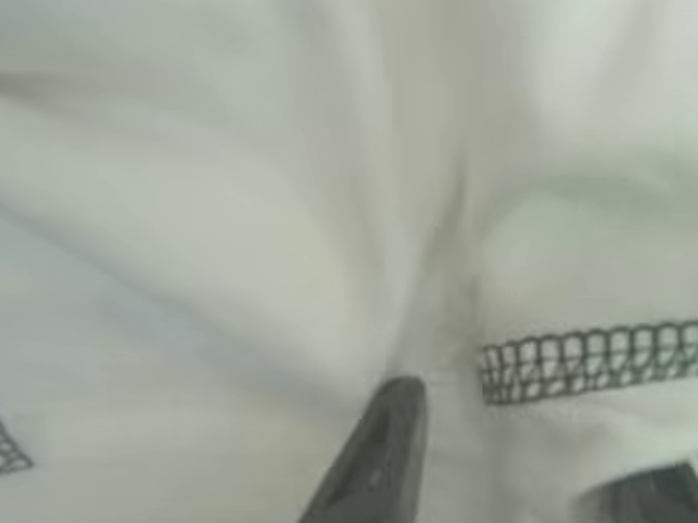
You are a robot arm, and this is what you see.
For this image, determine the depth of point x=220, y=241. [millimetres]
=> about 127 mm
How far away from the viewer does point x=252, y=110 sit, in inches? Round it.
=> about 5 in
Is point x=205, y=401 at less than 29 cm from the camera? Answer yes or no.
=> yes
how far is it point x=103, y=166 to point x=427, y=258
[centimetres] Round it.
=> about 5 cm
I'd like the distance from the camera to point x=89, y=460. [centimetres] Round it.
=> about 13 cm
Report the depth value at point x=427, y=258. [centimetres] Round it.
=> about 13 cm
